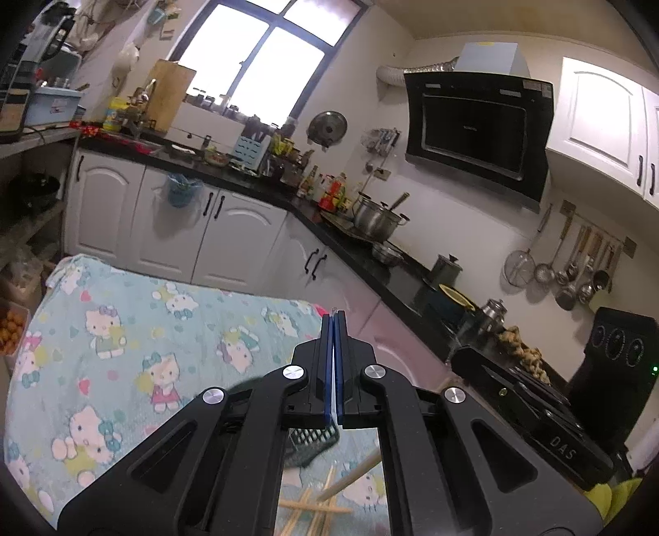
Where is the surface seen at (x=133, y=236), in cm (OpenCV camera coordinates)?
(-100.7, -13.4, 102.0)

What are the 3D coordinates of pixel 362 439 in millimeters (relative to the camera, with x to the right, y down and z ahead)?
(63, 339, 399)

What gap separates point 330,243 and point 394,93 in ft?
5.220

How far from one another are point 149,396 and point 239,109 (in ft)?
5.963

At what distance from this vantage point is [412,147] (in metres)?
1.364

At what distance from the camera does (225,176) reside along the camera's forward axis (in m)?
1.206

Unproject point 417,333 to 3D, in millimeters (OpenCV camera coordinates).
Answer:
(242, 195, 653)

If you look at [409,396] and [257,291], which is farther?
[257,291]

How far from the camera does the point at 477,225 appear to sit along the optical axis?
1097 mm

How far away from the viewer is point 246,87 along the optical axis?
4.741 feet

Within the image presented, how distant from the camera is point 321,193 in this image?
1.738 metres

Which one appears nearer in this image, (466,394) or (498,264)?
(466,394)

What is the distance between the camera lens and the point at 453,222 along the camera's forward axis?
121.2 cm

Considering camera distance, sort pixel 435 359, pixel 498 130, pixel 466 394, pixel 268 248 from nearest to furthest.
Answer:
pixel 466 394
pixel 435 359
pixel 498 130
pixel 268 248

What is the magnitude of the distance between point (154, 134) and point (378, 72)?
5.841ft

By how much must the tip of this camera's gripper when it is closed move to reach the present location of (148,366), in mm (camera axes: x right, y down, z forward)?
(-303, 139, 191)

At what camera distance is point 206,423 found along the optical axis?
5.2cm

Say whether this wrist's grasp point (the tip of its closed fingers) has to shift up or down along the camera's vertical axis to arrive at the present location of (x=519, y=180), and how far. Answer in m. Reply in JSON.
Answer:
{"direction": "up", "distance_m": 0.396}

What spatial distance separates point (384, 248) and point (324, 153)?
1.183m

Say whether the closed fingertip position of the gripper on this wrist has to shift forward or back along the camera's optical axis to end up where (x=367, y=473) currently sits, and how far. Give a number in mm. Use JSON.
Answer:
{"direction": "forward", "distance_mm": 197}

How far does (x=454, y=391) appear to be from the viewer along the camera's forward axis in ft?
0.214

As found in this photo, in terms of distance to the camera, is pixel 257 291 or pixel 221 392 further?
pixel 257 291

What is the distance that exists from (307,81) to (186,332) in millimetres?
1948

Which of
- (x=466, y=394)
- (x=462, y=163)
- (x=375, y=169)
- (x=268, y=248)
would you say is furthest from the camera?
(x=375, y=169)

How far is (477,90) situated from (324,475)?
143.1 centimetres

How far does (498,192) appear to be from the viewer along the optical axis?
101.2 cm

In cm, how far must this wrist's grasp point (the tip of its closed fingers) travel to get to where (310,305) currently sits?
69.1
